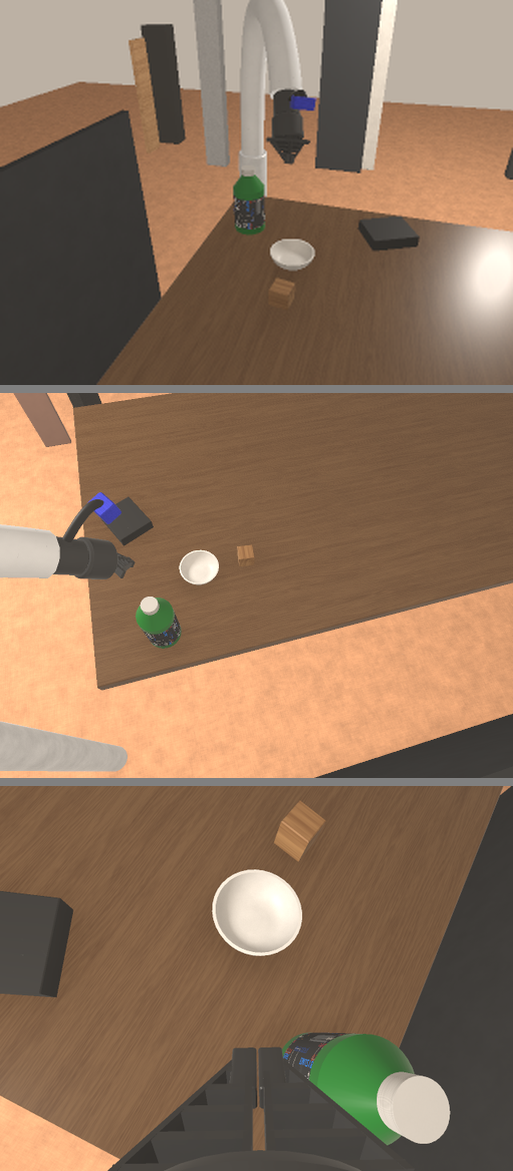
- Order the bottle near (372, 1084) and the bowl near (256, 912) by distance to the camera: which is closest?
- the bottle
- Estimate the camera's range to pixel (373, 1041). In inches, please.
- 6.9 inches
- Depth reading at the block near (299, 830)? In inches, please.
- 11.0 inches
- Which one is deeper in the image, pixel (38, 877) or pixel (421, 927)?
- pixel (421, 927)
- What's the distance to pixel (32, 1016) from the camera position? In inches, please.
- 9.5 inches
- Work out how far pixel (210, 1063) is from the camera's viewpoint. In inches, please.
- 10.2 inches
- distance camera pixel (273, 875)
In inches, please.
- 10.8 inches
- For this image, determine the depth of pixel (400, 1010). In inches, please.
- 11.9 inches
